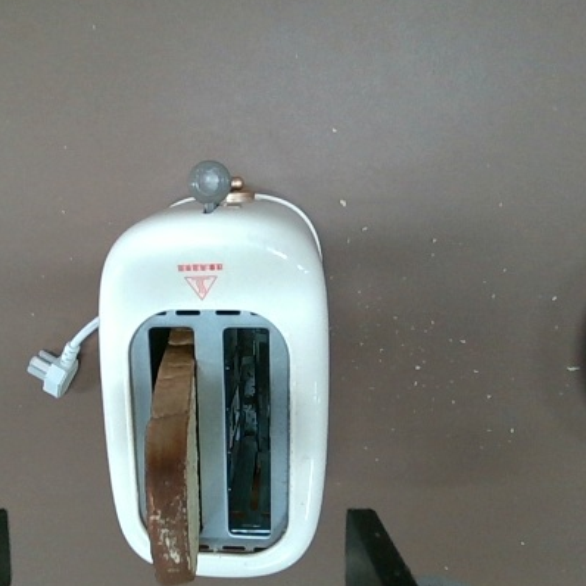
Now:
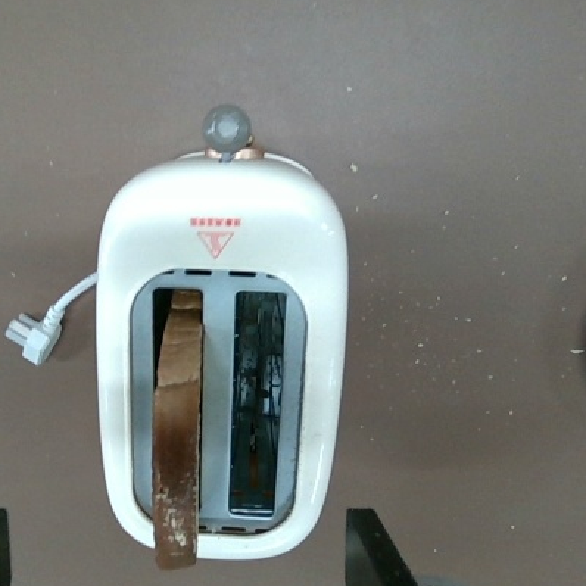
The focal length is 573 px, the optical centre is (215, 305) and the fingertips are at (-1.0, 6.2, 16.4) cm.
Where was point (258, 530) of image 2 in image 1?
[256, 549]
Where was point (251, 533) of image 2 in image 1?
[249, 552]
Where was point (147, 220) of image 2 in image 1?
[140, 267]
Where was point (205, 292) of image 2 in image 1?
[195, 330]
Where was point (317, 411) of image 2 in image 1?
[303, 435]
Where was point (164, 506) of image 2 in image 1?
[158, 526]
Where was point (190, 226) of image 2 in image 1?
[178, 271]
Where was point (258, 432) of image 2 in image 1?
[261, 455]
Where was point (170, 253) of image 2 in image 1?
[161, 297]
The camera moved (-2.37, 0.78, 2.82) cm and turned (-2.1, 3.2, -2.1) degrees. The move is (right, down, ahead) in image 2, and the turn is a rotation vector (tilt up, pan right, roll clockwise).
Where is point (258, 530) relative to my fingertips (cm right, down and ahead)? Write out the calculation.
In image 1: (256, 549)
Lens distortion: small
With the camera's turn undone = (256, 549) rotated by (2.1, -3.2, 2.1) degrees = (215, 525)
Disparity in x = 215 − 258 = -43 px
Pixels from centre = 215 − 215 = 0 px
Depth = (focal length × move right − pixels from centre × move ahead) / disparity = (573 × (-2.37) − 0 × 2.82) / (-43) = (-1358.01 − 0) / (-43) = -1358.01 / (-43) = 31.6 cm
Right of the camera = (x − centre x) × depth / focal length = (258 − 215) × 31.6 / 573 = 2.4 cm
Down from the camera = (y − centre y) × depth / focal length = (530 − 305) × 31.6 / 573 = 12.4 cm
From the fingertips = (right, down, depth) − fingertips = (2.4, 12.4, 31.6) − (-1.0, 6.2, 16.4) = (3.4, 6.2, 15.2) cm
Would the fingertips close on that exact spot? no
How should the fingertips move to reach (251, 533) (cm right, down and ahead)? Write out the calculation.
In image 1: (249, 552)
Lens distortion: small
With the camera's turn undone = (249, 552) rotated by (2.1, -3.2, 2.1) degrees = (208, 528)
Disparity in x = 208 − 251 = -43 px
Pixels from centre = 208 − 215 = -7 px
Depth = (focal length × move right − pixels from centre × move ahead) / disparity = (573 × (-2.37) − (-7) × 2.82) / (-43) = (-1358.01 − (-19.74)) / (-43) = -1338.27 / (-43) = 31.1 cm
Right of the camera = (x − centre x) × depth / focal length = (251 − 215) × 31.1 / 573 = 2.0 cm
Down from the camera = (y − centre y) × depth / focal length = (533 − 305) × 31.1 / 573 = 12.4 cm
From the fingertips = (right, down, depth) − fingertips = (2.0, 12.4, 31.1) − (-1.0, 6.2, 16.4) = (3.0, 6.2, 14.7) cm
Would the fingertips close on that exact spot? no
